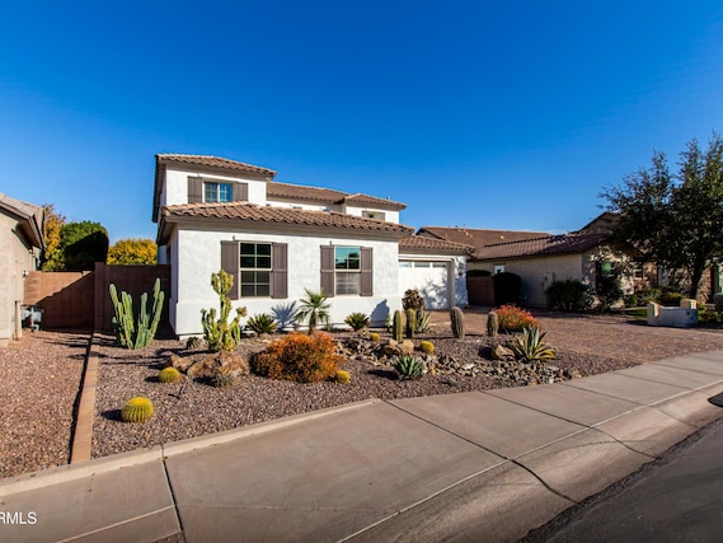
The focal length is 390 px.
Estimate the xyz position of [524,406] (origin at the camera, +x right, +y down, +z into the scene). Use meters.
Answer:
(2.46, 2.04, 5.94)

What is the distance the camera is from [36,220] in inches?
429

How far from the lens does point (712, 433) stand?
16.9ft

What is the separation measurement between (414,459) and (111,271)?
12.4 m

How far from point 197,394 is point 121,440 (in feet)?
5.10

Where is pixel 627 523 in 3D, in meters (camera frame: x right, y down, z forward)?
(2.20, 2.09, 3.28)

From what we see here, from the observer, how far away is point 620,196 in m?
19.0

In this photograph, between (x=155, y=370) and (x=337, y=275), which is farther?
(x=337, y=275)

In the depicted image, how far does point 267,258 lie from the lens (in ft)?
38.6

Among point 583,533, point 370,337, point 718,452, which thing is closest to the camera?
point 583,533

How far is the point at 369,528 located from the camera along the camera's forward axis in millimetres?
3104

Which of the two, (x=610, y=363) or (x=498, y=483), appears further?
(x=610, y=363)

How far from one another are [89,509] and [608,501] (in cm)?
456

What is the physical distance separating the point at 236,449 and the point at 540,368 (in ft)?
21.1

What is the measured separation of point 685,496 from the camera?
3.67 meters

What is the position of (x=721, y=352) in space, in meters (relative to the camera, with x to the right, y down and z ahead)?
(9.27, 2.10, 10.26)

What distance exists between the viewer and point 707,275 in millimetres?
24581

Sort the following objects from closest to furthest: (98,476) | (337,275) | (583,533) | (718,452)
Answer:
(583,533) → (98,476) → (718,452) → (337,275)

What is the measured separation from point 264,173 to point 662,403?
16490mm

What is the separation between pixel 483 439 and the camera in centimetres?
472

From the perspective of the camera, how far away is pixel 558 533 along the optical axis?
314 cm

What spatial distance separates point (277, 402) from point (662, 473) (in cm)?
470
